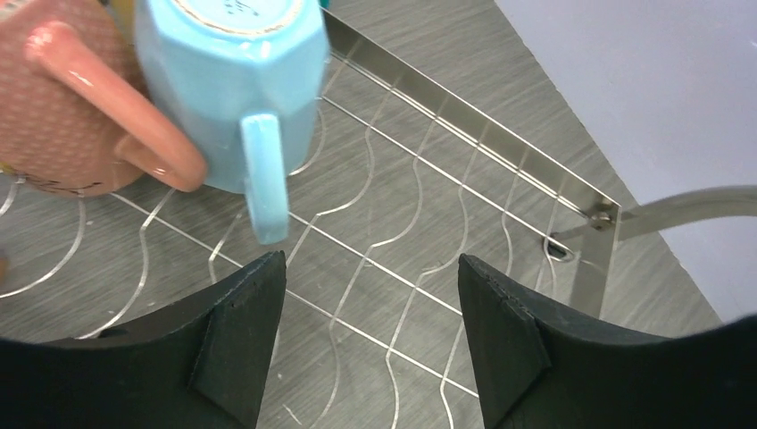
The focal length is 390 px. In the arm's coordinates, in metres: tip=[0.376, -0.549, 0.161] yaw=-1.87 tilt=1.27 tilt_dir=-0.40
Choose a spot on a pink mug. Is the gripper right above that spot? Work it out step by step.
Pink mug: at (87, 134)
Spot straight below the gripper: (314, 310)
Error right in the picture: about -0.115 m
Error up in the picture: about 0.049 m
Picture right, in the arm's axes = (cos(yaw), sin(yaw)) = (cos(-1.87), sin(-1.87)) = (-0.295, -0.956)
Picture up, in the arm's axes = (-sin(yaw), cos(yaw)) = (0.956, -0.295)
Move = error right * picture right + error up * picture up = -0.115 * (-0.295, -0.956) + 0.049 * (0.956, -0.295) = (0.081, 0.095) m
Goal = tip + move = (0.376, -0.549) + (0.081, 0.095) = (0.457, -0.454) m
Length of the move = sqrt(0.081^2 + 0.095^2) = 0.125 m
Lined up (within 0.02 m)? 0.125 >= 0.02, so no
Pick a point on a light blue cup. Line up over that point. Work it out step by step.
Light blue cup: at (232, 54)
Spot straight below the gripper: (314, 310)
Error right in the picture: about -0.059 m
Error up in the picture: about 0.058 m
Picture right, in the arm's axes = (cos(yaw), sin(yaw)) = (cos(-1.87), sin(-1.87)) = (-0.295, -0.956)
Picture up, in the arm's axes = (-sin(yaw), cos(yaw)) = (0.956, -0.295)
Move = error right * picture right + error up * picture up = -0.059 * (-0.295, -0.956) + 0.058 * (0.956, -0.295) = (0.073, 0.039) m
Goal = tip + move = (0.376, -0.549) + (0.073, 0.039) = (0.449, -0.510) m
Length of the move = sqrt(0.073^2 + 0.039^2) = 0.083 m
Lined up before the move (within 0.02 m)? 0.083 >= 0.02, so no
